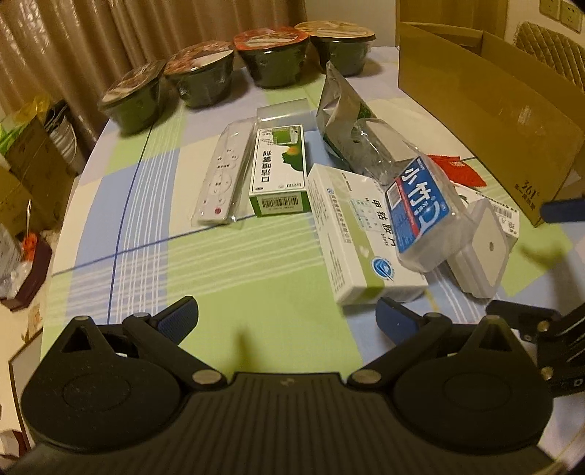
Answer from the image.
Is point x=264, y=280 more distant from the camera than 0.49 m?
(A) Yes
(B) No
B
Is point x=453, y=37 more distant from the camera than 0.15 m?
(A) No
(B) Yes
B
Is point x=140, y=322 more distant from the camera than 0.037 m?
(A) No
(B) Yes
B
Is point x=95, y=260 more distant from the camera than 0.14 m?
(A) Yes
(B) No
A
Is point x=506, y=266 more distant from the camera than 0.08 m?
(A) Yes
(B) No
A
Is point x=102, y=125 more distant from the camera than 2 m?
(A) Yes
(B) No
B
